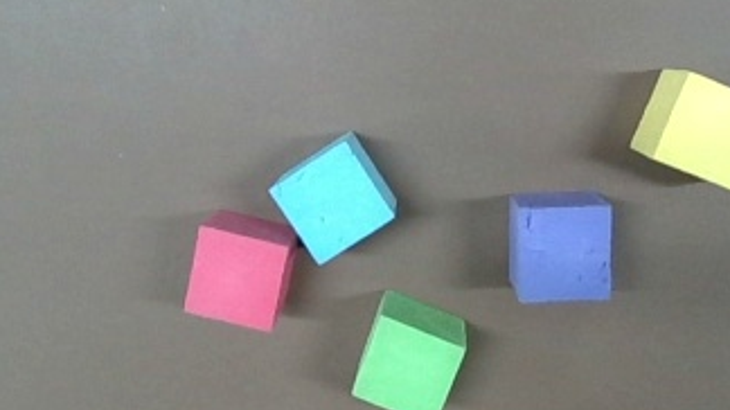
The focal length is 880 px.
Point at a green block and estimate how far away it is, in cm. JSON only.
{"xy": [415, 350], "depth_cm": 57.1}
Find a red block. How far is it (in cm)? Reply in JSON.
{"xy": [239, 282], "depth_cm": 56.8}
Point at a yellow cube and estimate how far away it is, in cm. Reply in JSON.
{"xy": [704, 129], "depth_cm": 54.5}
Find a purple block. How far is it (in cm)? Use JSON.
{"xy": [559, 230], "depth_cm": 55.5}
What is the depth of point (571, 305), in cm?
62.4
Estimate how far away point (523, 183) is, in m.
0.613
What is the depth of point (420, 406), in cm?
57.7
